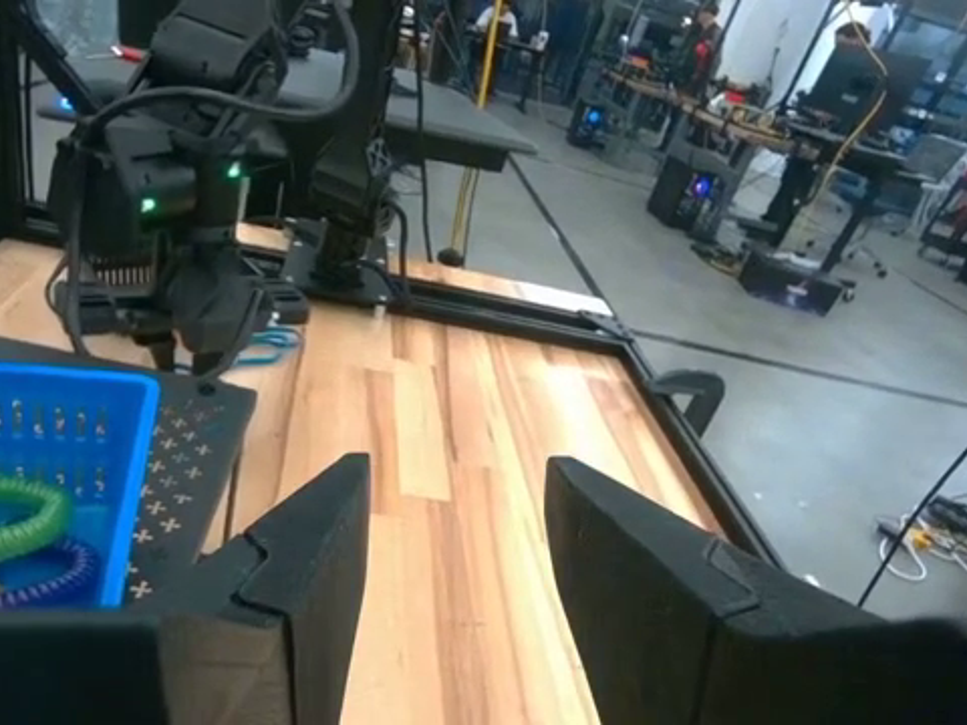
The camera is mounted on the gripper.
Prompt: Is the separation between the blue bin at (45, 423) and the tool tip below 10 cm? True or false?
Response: false

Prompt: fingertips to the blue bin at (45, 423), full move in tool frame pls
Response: left: 14.6 cm, down: 4.9 cm, forward: 12.3 cm

